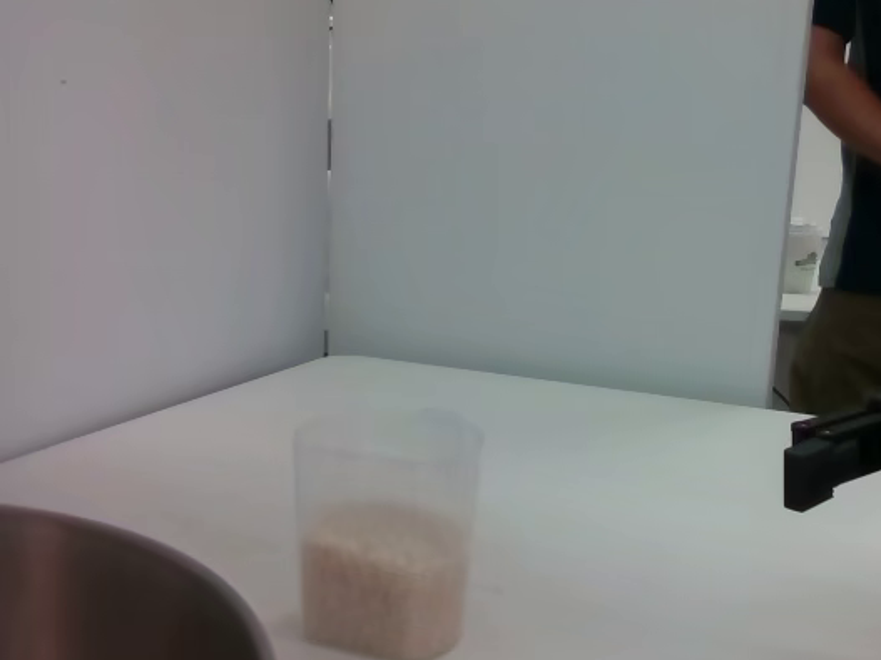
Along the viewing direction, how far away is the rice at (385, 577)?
362 millimeters.
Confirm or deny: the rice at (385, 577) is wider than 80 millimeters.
No.
